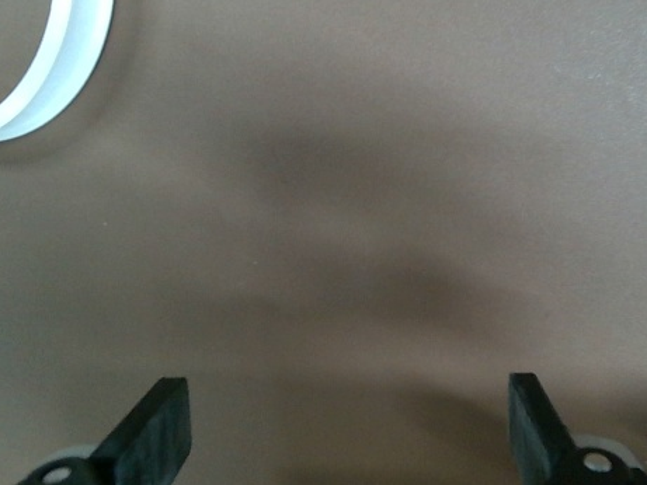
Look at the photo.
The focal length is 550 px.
- Would the gripper still be short of the white curved strip near (75, 35) after advancing 1 in in the direction it points? (yes/no)
- Yes.
- is the gripper right of the white curved strip near (75, 35)
(yes/no)
- Yes.
